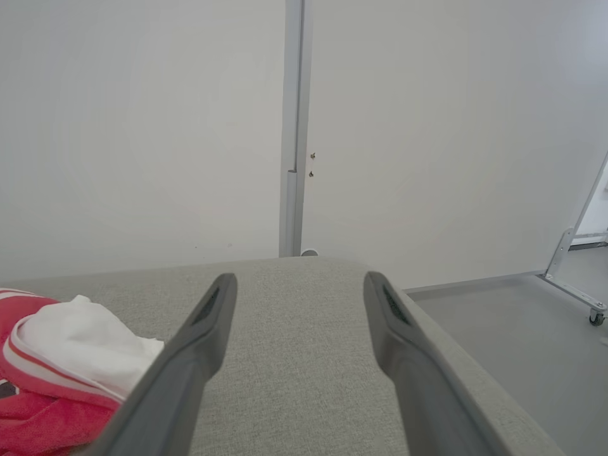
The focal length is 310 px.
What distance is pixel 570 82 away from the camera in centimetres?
79.6

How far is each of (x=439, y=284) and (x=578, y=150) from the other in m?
0.556

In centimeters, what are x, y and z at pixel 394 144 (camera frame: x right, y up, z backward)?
(19.7, 18.2, -69.7)

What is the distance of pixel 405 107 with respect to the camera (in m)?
0.669

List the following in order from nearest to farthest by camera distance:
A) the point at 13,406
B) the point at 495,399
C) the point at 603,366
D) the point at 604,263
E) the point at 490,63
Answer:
the point at 13,406 → the point at 495,399 → the point at 490,63 → the point at 603,366 → the point at 604,263

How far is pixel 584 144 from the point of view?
2.997 ft

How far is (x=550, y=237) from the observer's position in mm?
1052

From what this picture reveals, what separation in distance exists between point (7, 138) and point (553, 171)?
1.252 metres

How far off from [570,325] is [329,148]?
1.079m

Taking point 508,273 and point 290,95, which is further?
point 508,273

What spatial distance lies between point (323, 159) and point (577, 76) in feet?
2.344

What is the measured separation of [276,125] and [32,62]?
0.362 metres

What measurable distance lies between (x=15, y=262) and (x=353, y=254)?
0.670 m

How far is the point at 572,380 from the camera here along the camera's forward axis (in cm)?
86.8

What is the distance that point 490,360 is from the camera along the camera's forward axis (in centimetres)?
91.9

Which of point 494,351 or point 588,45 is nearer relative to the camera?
point 588,45

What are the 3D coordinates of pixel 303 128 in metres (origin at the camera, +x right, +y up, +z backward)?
(-0.001, 0.190, -0.600)

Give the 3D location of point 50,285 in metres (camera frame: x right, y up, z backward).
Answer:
(-0.311, -0.071, -0.369)

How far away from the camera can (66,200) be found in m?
0.486

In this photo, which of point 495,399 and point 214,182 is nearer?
point 495,399

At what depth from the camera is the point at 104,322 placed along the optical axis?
226mm

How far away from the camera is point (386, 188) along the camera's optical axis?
0.738 meters

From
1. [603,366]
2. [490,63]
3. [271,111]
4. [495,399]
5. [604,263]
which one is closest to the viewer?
[495,399]
